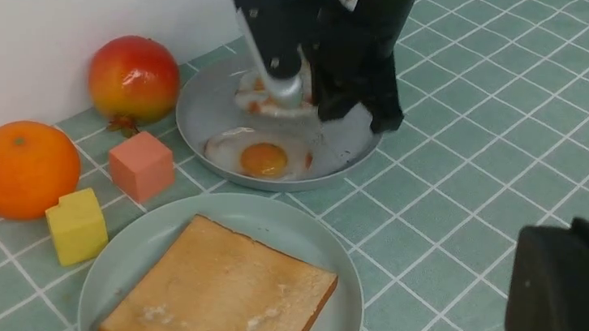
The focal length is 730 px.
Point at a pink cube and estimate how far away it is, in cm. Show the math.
Location: (139, 156)
Edges: (114, 183), (170, 150)
Size in the image = sqrt((170 - 114)**2 + (183 - 150)**2) = 65 px
Real size ~ 5.5 cm
Distance = focal length * real size / size in the image = 730 * 5.5 / 65 = 61.8 cm
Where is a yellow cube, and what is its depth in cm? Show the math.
Location: (75, 215)
Edges: (67, 194), (87, 259)
Size in the image = sqrt((87 - 67)**2 + (259 - 194)**2) = 68 px
Real size ~ 4.9 cm
Distance = focal length * real size / size in the image = 730 * 4.9 / 68 = 52.6 cm
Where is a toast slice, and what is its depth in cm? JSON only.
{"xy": [212, 320], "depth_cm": 47.3}
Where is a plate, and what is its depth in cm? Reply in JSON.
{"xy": [266, 219], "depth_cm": 58.3}
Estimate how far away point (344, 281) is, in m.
0.530
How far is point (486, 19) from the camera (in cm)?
87.6
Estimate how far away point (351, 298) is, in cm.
51.6
